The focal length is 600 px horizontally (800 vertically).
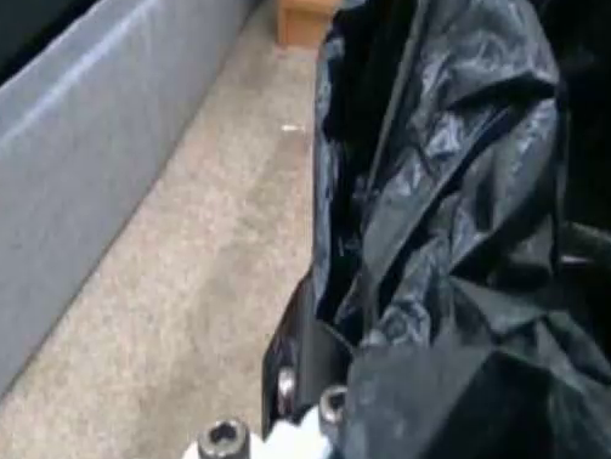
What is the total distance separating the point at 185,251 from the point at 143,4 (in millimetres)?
218

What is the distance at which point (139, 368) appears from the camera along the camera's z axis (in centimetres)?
58.5

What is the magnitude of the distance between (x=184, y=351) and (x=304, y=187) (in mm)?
246

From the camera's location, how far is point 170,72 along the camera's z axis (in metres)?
0.77

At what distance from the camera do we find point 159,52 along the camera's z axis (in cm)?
73.6

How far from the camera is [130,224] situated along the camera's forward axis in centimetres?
71.6

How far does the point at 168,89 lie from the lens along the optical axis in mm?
769

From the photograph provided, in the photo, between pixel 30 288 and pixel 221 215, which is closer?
pixel 30 288

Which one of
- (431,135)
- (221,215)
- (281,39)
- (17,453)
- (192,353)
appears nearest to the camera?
(431,135)

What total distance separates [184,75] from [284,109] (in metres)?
0.16

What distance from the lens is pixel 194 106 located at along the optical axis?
84.9 cm

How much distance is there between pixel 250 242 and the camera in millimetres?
704

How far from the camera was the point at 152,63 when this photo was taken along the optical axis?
724mm

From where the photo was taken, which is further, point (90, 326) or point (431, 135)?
point (90, 326)

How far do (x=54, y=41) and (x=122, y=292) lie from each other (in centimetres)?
20.1

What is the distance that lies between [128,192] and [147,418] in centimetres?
23.6

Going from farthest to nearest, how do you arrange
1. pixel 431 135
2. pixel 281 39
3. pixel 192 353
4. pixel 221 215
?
pixel 281 39 > pixel 221 215 > pixel 192 353 > pixel 431 135

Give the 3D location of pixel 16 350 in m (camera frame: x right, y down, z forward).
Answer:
(-0.270, 0.085, 0.561)

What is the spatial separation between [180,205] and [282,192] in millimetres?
127

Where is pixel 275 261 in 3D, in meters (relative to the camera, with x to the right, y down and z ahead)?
(-0.035, 0.028, 0.684)

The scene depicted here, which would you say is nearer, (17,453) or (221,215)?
(17,453)

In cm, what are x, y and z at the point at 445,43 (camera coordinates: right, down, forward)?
(3.0, -3.0, 12.8)

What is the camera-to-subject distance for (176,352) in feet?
1.96
